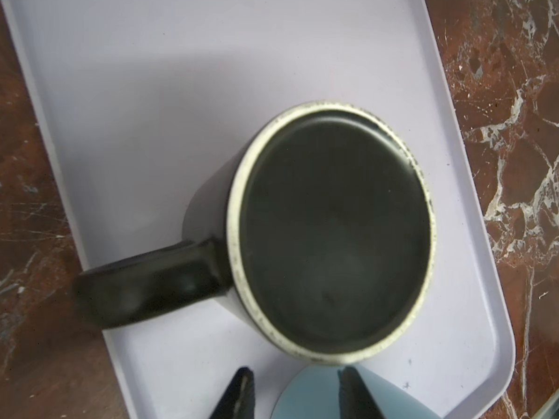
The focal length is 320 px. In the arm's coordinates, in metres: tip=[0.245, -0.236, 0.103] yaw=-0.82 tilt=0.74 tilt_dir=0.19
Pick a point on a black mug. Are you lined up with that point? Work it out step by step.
Black mug: at (309, 225)
Where the gripper would land, going straight down: (222, 327)
Error right in the image ~ 0.004 m
Error up in the image ~ 0.045 m
Image right, in the arm's axes = (cos(yaw), sin(yaw)) = (cos(-0.82), sin(-0.82)) = (0.682, -0.731)
Image up, in the arm's axes = (-sin(yaw), cos(yaw)) = (0.731, 0.682)
Move = error right * image right + error up * image up = 0.004 * (0.682, -0.731) + 0.045 * (0.731, 0.682) = (0.036, 0.028) m
New position = tip + move = (0.245, -0.236) + (0.036, 0.028) = (0.281, -0.208) m
Length of the move = sqrt(0.036**2 + 0.028**2) = 0.046 m
Lined up (within 0.02 m)? 0.046 >= 0.02, so no
